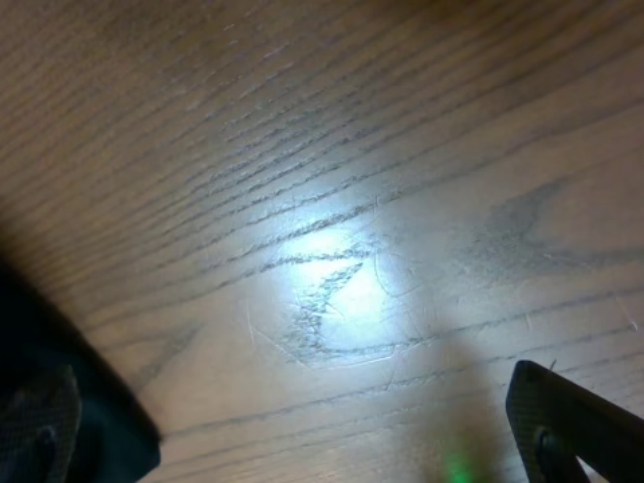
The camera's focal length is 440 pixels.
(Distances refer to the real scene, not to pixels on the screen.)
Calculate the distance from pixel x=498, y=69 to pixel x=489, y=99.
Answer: 1.0 cm
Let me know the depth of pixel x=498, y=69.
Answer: 14.2 cm
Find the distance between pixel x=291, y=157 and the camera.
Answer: 15.8 cm
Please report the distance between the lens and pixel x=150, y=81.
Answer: 14.7 cm
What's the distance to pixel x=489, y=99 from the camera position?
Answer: 14.6 cm
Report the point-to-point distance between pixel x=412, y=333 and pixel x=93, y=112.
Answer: 15.6 cm
